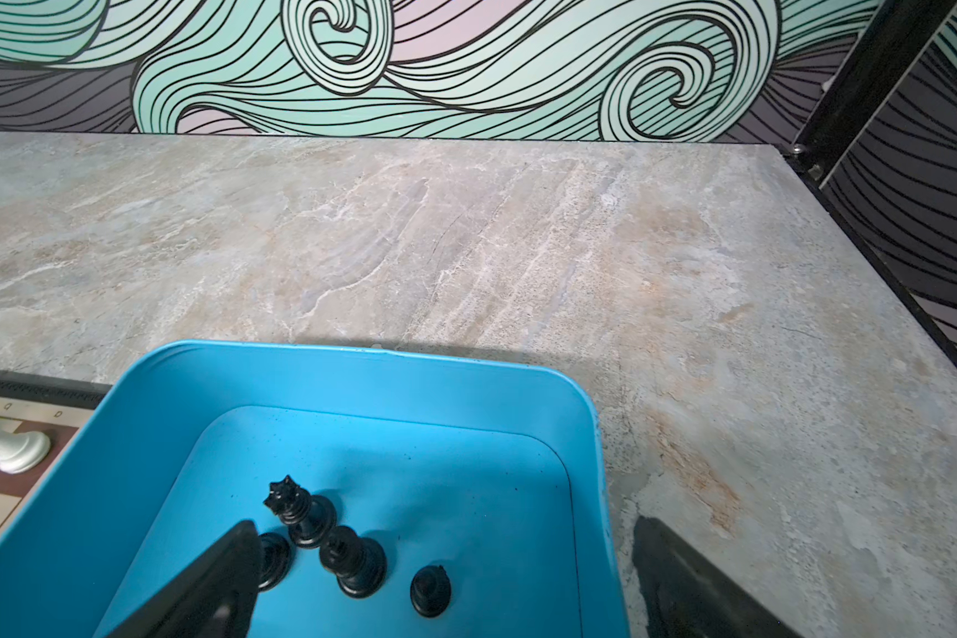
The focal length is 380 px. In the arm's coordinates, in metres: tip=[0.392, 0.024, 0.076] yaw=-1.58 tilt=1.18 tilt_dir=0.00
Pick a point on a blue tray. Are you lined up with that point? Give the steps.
Blue tray: pixel (358, 390)
Where the gripper would land, going straight down: (444, 586)
Gap right in the picture ≈ -0.038 m
Gap up in the picture ≈ 0.069 m
Picture right, in the arm's axes = (cos(yaw), sin(yaw)) = (cos(-1.58), sin(-1.58)) = (-0.009, -1.000)
Picture up, in the arm's axes = (-sin(yaw), cos(yaw)) = (1.000, -0.009)
Move = gap right × picture right + gap up × picture up = -0.038 × (-0.009, -1.000) + 0.069 × (1.000, -0.009) = (0.069, 0.037) m
New position = tip + move = (0.392, 0.024) + (0.069, 0.037) = (0.461, 0.061) m
Length of the move = √(0.069² + 0.037²) = 0.078 m
Lined up (within 0.02 m)? 0.078 ≥ 0.02, so no
